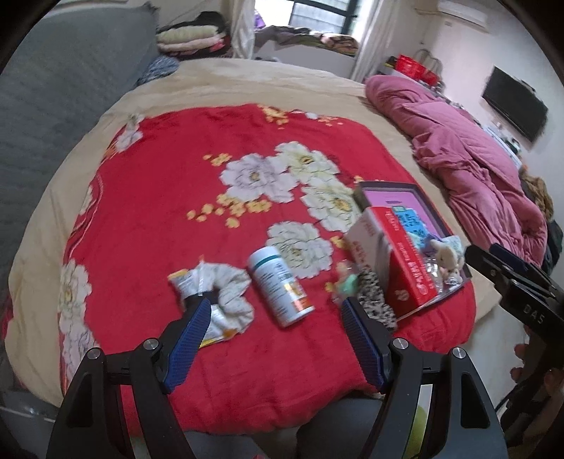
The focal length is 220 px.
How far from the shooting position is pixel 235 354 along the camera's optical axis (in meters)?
0.24

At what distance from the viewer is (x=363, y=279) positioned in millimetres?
282

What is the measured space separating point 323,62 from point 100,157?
2999 millimetres

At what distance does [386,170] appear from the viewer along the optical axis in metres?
0.57

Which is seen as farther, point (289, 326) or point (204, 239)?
point (204, 239)

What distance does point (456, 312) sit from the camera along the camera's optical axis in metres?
0.33

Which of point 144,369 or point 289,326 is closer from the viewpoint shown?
point 144,369

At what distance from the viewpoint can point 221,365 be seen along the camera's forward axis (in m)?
0.23

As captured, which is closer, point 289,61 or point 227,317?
point 227,317

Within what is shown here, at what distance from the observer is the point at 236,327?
25.4 cm

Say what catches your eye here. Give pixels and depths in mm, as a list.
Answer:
- red blanket [169, 197]: 370 mm
- white scrunchie [225, 292]: 271 mm
- bottle [280, 286]: 276 mm

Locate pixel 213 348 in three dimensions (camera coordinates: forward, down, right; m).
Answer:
(0.240, 0.133, -0.081)

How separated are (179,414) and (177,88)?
1.09 metres

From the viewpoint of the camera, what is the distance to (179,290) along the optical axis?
255 millimetres

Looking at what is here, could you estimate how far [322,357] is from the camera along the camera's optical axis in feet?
0.81

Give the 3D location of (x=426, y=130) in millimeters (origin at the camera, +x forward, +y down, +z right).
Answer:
(699, -485, 648)

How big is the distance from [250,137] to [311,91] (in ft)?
2.23

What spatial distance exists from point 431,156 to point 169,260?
0.88 metres
